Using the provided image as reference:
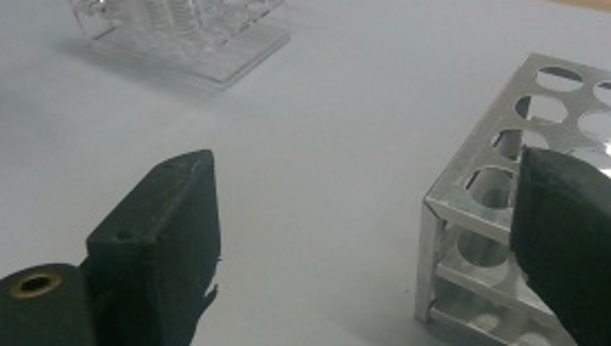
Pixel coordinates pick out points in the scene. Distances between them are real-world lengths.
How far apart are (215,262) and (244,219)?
154 mm

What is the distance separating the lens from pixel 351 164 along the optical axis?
0.900 ft

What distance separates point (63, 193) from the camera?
0.925 feet

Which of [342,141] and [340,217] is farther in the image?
[342,141]

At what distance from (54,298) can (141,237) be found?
0.53 inches

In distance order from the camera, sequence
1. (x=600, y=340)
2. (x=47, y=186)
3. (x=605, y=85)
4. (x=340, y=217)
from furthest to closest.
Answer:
1. (x=47, y=186)
2. (x=340, y=217)
3. (x=605, y=85)
4. (x=600, y=340)

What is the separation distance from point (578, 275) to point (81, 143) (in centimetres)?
30.3

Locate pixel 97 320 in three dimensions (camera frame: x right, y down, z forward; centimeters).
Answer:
(-3.0, 2.1, 7.0)

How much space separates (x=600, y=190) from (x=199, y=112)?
278mm

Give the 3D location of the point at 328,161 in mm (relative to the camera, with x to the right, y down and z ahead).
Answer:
(14, -6, 277)

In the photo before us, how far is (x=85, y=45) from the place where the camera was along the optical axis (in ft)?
1.360

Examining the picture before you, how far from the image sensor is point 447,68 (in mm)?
337

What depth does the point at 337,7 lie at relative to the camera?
42.0 centimetres

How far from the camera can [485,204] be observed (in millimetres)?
155

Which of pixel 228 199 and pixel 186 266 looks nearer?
pixel 186 266

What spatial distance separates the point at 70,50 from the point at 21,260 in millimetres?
225

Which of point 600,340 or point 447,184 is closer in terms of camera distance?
point 600,340

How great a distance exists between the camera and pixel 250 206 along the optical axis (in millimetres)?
258

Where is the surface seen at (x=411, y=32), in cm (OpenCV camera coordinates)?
(8.3, -11.0, 37.8)

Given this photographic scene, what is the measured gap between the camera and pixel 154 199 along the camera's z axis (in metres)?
0.082

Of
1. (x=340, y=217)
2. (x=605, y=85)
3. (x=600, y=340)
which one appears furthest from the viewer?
(x=340, y=217)

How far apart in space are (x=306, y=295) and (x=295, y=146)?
105mm

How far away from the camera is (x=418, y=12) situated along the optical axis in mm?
401
